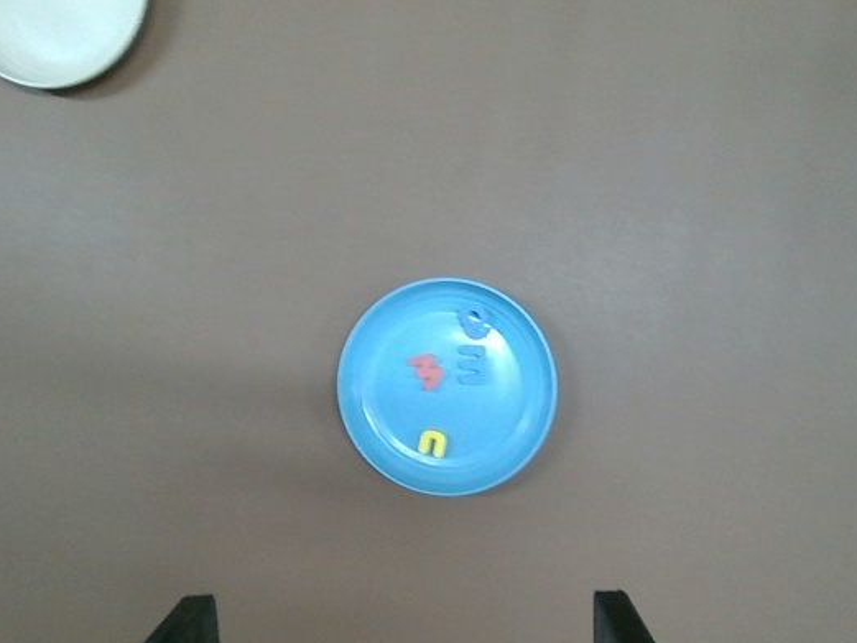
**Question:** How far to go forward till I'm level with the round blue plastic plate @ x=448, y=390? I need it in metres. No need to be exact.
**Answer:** 0.43 metres

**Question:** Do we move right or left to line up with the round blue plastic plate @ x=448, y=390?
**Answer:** Right

